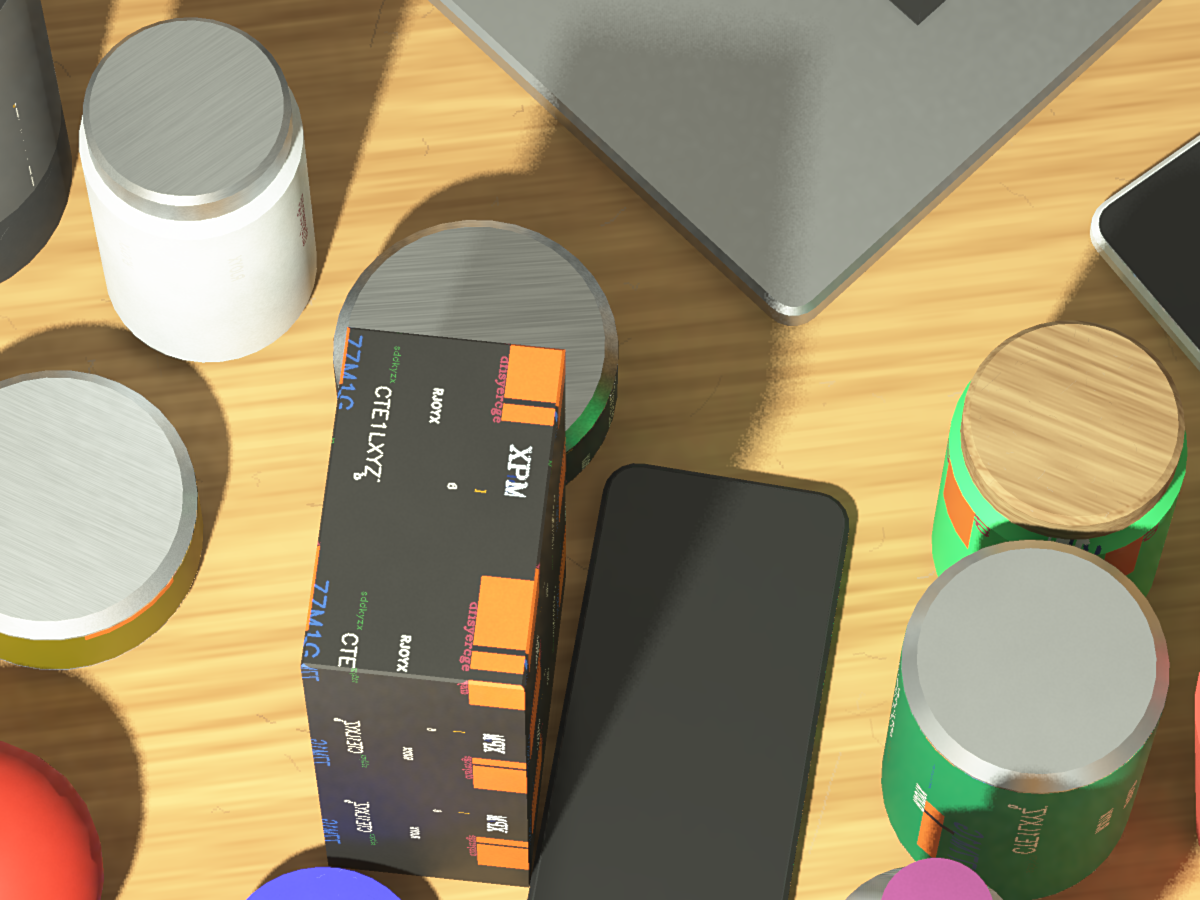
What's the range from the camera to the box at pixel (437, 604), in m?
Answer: 1.39
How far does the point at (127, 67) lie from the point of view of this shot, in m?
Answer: 1.52
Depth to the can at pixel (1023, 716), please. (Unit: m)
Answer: 1.45
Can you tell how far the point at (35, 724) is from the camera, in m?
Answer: 1.57
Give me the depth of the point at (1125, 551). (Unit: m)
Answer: 1.50
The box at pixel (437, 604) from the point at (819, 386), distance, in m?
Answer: 0.25
